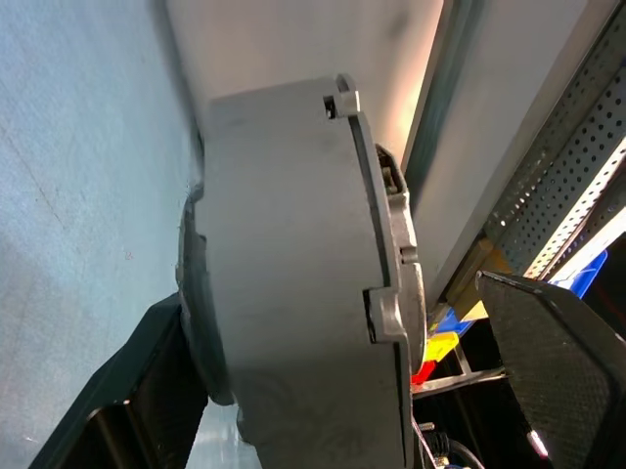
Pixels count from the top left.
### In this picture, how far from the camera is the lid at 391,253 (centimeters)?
6.9 centimeters

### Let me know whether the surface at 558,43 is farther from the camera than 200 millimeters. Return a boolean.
True

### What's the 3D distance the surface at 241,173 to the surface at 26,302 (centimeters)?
14.8 centimeters

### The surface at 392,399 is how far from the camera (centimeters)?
7.3 centimeters

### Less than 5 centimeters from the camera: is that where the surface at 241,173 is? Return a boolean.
False

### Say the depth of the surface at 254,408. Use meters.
0.072 meters

